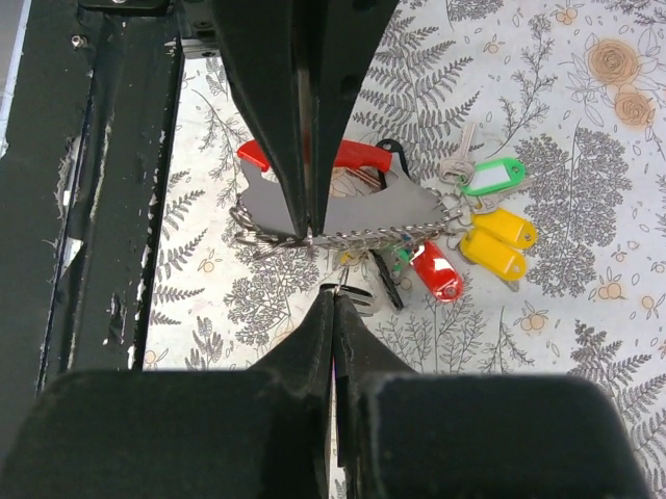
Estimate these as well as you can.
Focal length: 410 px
Q1. Next: the grey-white bar at [359, 216] or the black tag at [383, 279], which is closer to the camera? Answer in a sentence.
A1. In the depth comparison of the grey-white bar at [359, 216] and the black tag at [383, 279], the closer one is the grey-white bar.

Q2. The green tag at [494, 175] or pixel [387, 239], farther from camera? Answer in a sentence.
A2. Of the pair the green tag at [494, 175] and pixel [387, 239], the one farther out is the green tag at [494, 175].

Q3. Of pixel [338, 306] and the red tag at [435, 270], which has the smaller depth? Answer in a sentence.
A3. Between pixel [338, 306] and the red tag at [435, 270], the one closer to the camera is pixel [338, 306].

Q4. which one closer to camera, pixel [131, 50] or pixel [384, 154]? Answer in a sentence.
A4. In the comparison between pixel [131, 50] and pixel [384, 154], the closer to the camera is pixel [384, 154].

Q5. Estimate the distance between the camera and pixel [128, 189]. Answer in a sentence.
A5. Pixel [128, 189] is at a depth of 0.297 m.

Q6. Estimate how far from the lens pixel [588, 83] is. Answer in a sentence.
A6. Looking through the camera, pixel [588, 83] is about 0.308 m away.

Q7. I'd like to know the distance between the red tag at [435, 270] and the black tag at [383, 279]. Answer in a sentence.
A7. The red tag at [435, 270] and the black tag at [383, 279] sit about 0.035 m from each other.

Q8. If you measured straight from the grey-white bar at [359, 216] to the green tag at [494, 175] with a ruler, what would you get? Answer in a sentence.
A8. A straight line from the grey-white bar at [359, 216] to the green tag at [494, 175] would be 0.126 m long.

